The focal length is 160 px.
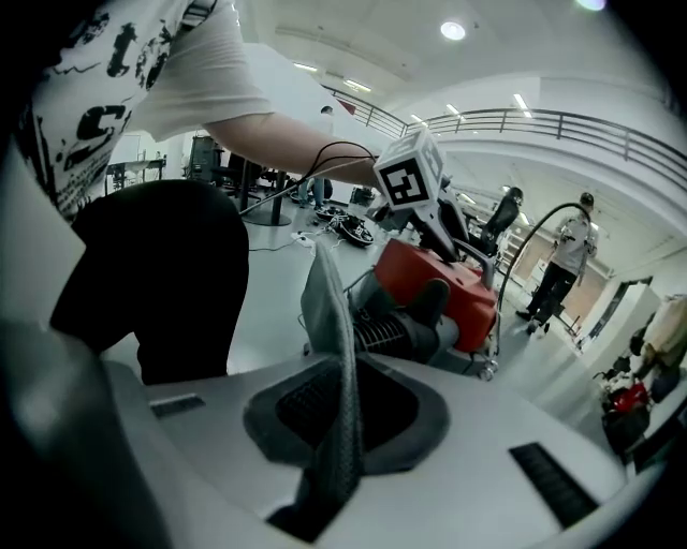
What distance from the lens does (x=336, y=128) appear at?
10.390 feet

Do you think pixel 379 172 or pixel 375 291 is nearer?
pixel 379 172

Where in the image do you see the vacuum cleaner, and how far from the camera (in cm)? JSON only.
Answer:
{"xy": [457, 284], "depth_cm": 16.6}

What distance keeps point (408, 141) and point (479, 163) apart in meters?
5.205

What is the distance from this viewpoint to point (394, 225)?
25.6cm

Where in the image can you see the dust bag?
(327, 307)

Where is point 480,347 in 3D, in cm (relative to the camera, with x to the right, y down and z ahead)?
(19.1, 11.2, 18.6)

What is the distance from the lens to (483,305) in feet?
0.568

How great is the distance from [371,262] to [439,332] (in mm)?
1213

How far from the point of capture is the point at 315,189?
2568mm

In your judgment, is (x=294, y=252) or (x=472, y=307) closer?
(x=472, y=307)

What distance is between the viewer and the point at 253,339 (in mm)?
491

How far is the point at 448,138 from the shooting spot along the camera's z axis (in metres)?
3.146

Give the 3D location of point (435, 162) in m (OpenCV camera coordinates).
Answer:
(0.107, -0.139, 0.167)

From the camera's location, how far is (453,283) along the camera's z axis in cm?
16.6

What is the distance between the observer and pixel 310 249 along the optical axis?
1229 millimetres

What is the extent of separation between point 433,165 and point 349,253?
4.000 feet

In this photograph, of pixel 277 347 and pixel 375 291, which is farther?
pixel 277 347

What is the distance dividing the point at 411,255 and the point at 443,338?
0.109 meters
